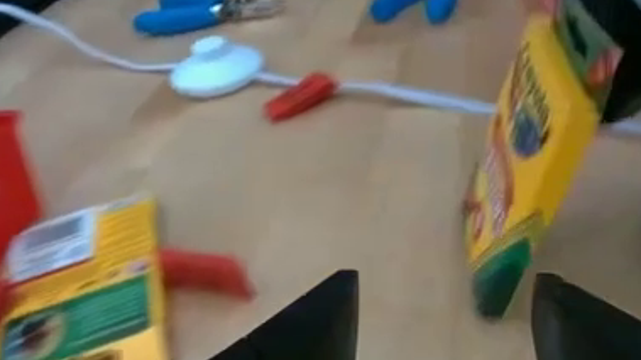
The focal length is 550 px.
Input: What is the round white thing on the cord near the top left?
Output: An inline cord switch, by the look of it
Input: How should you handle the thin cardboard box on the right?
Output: Grip it gently so the cardboard doesn't get crushed.
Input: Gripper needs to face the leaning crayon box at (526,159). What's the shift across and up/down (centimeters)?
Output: 3.6 cm right / 0.3 cm up
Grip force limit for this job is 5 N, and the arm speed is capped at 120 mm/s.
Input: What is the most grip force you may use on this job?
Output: 5 N
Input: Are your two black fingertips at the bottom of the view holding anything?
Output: No, nothing is between them
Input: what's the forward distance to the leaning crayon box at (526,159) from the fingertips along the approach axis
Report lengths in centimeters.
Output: 8.8 cm
